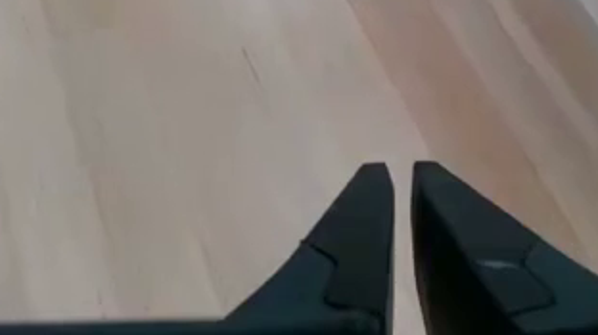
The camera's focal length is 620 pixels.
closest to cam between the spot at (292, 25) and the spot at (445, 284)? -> the spot at (445, 284)
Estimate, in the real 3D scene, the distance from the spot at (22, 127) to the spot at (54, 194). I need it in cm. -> 5.3 centimetres
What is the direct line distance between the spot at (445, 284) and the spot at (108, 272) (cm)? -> 30.2 centimetres
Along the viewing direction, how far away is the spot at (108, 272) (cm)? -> 35.6 centimetres
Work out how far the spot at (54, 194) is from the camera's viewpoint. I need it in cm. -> 37.7 centimetres
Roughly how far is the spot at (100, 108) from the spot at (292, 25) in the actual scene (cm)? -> 13.0 centimetres
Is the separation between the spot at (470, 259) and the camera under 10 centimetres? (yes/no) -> yes
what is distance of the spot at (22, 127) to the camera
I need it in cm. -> 39.6 centimetres
